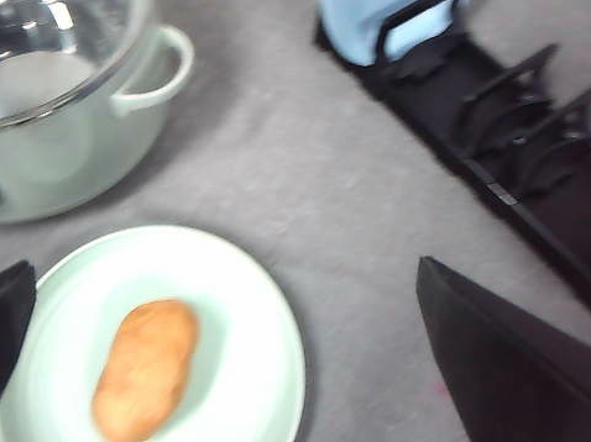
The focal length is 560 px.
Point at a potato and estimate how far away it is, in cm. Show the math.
Pixel: (146, 371)
Edge pixels: (108, 358), (184, 385)
Size in pixels = √((184 - 108)² + (385 - 358)²) = 81 px
Actual size ≈ 4.9 cm
Depth = focal length × actual size / size in pixels = 560 × 4.9 / 81 = 33.9 cm
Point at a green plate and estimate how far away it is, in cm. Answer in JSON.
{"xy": [245, 391], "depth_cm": 37.7}
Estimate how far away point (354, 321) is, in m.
0.411
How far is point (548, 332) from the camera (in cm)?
9.1
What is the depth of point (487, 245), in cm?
44.4
